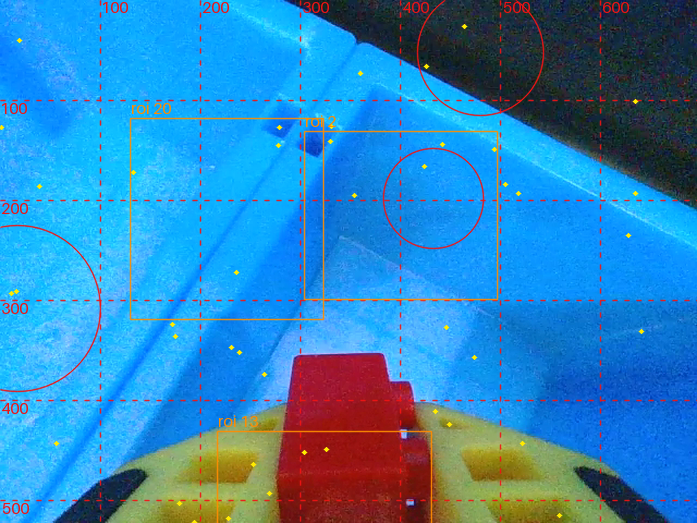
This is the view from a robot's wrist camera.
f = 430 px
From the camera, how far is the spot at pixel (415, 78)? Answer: 4.8 inches
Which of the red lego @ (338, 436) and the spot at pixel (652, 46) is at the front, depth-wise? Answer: the red lego @ (338, 436)
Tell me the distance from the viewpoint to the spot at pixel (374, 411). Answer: 2.9 inches
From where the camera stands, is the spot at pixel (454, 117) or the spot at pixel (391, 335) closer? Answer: the spot at pixel (454, 117)
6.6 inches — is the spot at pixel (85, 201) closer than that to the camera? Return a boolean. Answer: false
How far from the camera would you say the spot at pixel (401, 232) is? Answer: 7.3 inches
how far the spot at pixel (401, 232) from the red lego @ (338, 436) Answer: 5.0 inches
